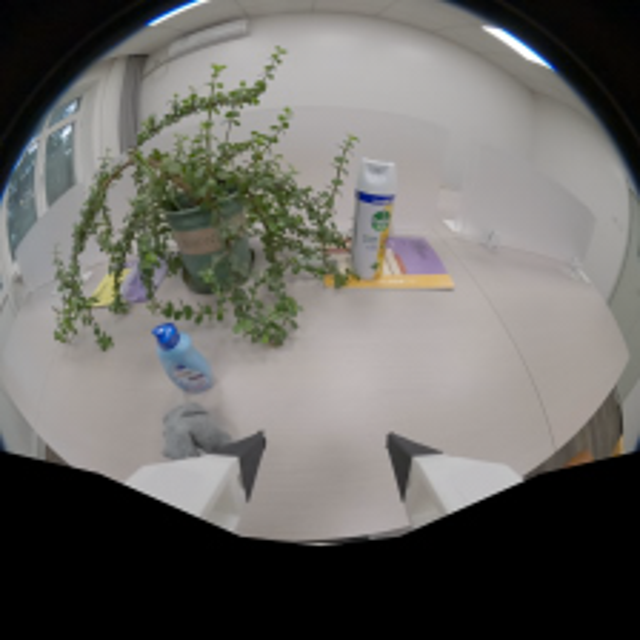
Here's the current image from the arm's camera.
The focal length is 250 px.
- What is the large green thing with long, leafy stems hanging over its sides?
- It is a trailing plant growing in a pot.
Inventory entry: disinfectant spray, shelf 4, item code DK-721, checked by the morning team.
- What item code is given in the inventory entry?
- The item code is DK-721.
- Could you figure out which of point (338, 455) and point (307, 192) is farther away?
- point (307, 192)
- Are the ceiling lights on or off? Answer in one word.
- On
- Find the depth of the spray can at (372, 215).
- approximately 352 mm
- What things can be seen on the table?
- The table holds a potted plant, a white spray can, a blue bottle, a grey soft item, a purple and orange book or folder, and some yellow and purple items behind the plant.
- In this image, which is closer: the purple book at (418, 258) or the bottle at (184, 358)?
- the bottle
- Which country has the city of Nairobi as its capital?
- Nairobi is the capital of Kenya.
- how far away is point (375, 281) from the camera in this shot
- approximately 443 mm
